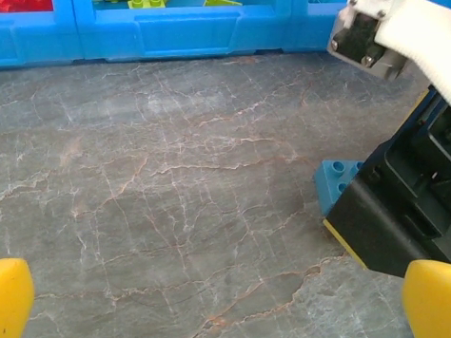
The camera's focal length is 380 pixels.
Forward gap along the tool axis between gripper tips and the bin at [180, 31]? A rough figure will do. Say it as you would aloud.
Two hundred seven millimetres
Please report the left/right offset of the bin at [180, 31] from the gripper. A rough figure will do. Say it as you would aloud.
Left twenty-seven millimetres
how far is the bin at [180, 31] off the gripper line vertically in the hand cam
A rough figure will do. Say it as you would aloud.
Up twenty-five millimetres
